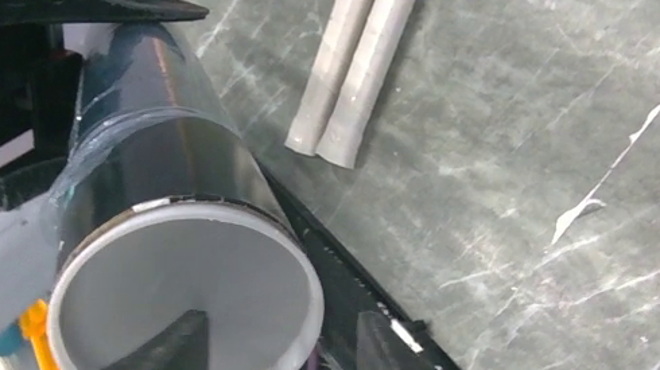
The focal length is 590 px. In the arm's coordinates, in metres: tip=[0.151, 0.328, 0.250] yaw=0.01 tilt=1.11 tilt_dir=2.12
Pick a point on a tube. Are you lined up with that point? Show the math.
Tube: at (341, 18)
Spot straight below the gripper: (280, 320)
Offset right in the image ≈ -0.164 m (measured in the arm's xy plane; from this camera angle, the point appears right of the landing spot)
Offset up in the image ≈ 0.182 m
Image right, in the arm's axes = (cos(yaw), sin(yaw)) = (cos(0.01), sin(0.01)) = (1.000, 0.010)
Image up, in the arm's axes = (-sin(yaw), cos(yaw)) = (-0.010, 1.000)
Move = offset right × image right + offset up × image up = -0.164 × (1.000, 0.010) + 0.182 × (-0.010, 1.000) = (-0.166, 0.180) m
New position = tip + move = (0.151, 0.328) + (-0.166, 0.180) = (-0.015, 0.508) m
Length of the move = √((-0.166)² + 0.180²) = 0.245 m
Lined up (within 0.02 m)? 0.245 ≥ 0.02, so no
